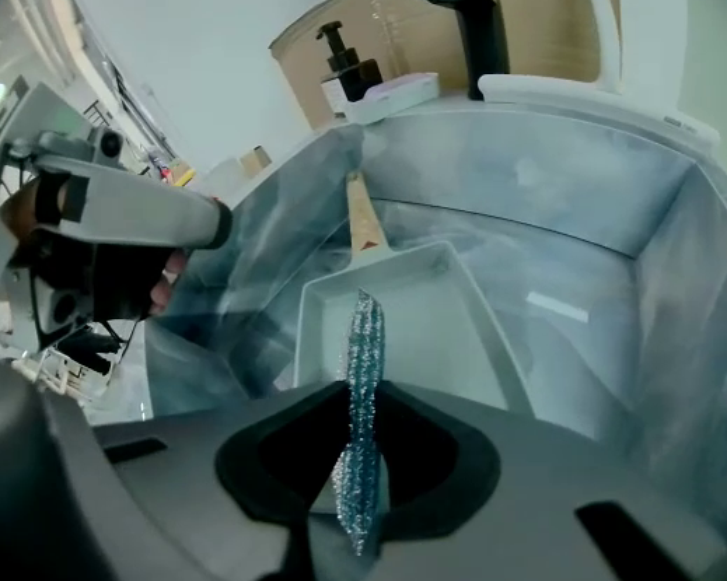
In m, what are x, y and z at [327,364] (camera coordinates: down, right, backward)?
(0.073, -0.036, -0.200)

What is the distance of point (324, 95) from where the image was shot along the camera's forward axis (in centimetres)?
35.3

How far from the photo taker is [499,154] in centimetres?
16.7

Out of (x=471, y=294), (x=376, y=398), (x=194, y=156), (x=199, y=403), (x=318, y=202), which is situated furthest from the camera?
(x=194, y=156)

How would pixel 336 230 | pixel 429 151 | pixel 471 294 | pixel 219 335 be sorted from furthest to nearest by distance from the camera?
pixel 336 230
pixel 219 335
pixel 429 151
pixel 471 294

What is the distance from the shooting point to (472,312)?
0.599ft

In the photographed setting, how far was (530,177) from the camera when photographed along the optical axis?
0.164 meters

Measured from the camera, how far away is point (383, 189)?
0.312m

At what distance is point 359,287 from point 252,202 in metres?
0.161

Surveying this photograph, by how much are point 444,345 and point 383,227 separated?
190mm

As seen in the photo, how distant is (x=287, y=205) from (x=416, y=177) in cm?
17.5

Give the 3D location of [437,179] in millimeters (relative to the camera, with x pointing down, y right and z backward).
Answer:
(-141, 94, -240)

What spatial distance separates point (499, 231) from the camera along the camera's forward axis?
22.4cm

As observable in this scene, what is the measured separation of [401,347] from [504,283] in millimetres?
124

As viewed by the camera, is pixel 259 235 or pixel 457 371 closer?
pixel 457 371

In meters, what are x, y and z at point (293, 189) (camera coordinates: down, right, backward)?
(-0.132, -0.093, -0.254)

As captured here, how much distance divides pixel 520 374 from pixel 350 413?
0.133 m

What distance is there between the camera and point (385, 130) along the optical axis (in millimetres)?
219

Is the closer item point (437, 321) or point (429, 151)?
point (437, 321)

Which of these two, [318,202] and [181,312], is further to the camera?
[318,202]

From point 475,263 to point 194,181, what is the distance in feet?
6.788

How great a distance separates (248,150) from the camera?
71.9 cm

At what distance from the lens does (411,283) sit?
224 millimetres
